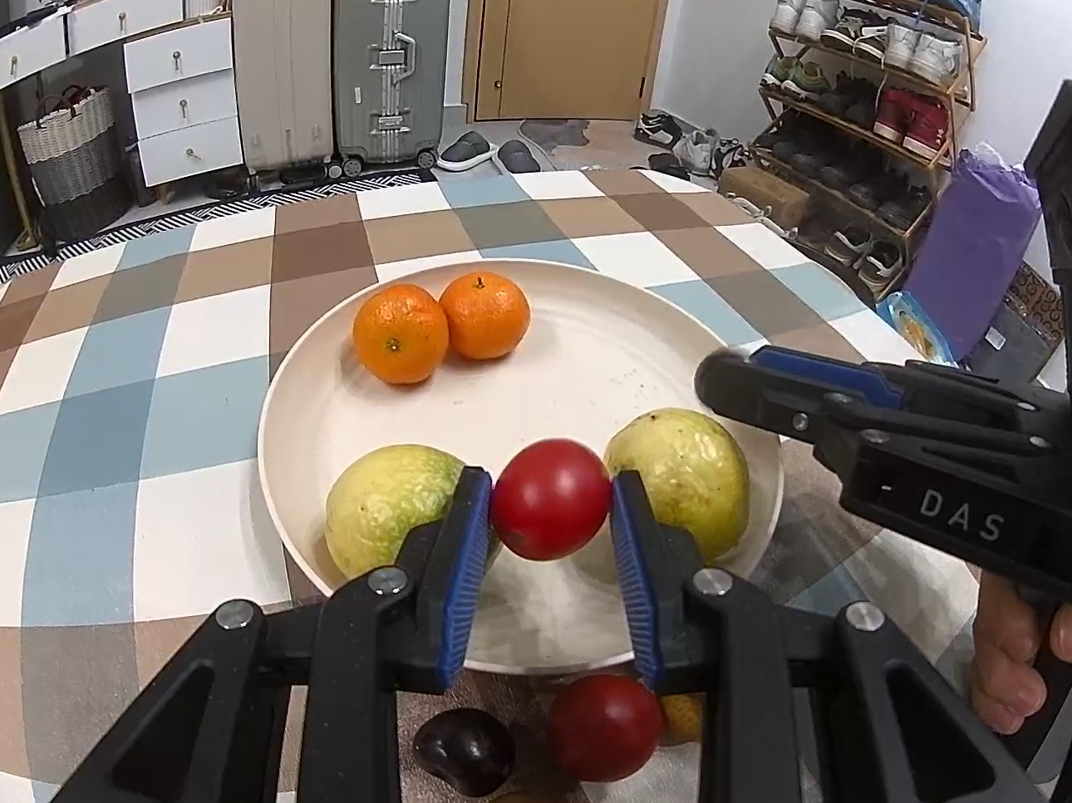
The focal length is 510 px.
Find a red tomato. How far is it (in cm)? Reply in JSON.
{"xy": [552, 510], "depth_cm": 11.7}
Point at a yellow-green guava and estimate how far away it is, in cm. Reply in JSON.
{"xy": [386, 507], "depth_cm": 14.9}
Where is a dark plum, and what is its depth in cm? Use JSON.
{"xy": [465, 749], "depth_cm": 12.0}
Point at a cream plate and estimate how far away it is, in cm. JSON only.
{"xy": [615, 363], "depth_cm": 29.2}
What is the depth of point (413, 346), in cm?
24.0
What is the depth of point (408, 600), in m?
0.074
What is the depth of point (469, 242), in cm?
38.8
